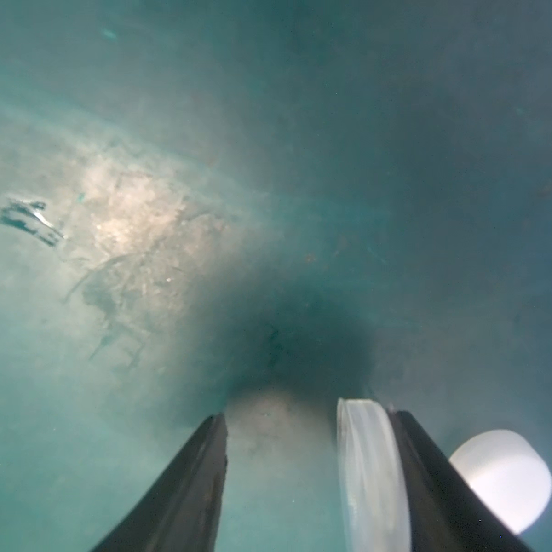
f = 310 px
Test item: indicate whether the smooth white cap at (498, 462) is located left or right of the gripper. right
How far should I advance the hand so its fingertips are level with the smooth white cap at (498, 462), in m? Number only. 0.008
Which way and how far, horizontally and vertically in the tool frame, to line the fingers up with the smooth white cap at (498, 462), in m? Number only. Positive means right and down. [0.071, 0.024]
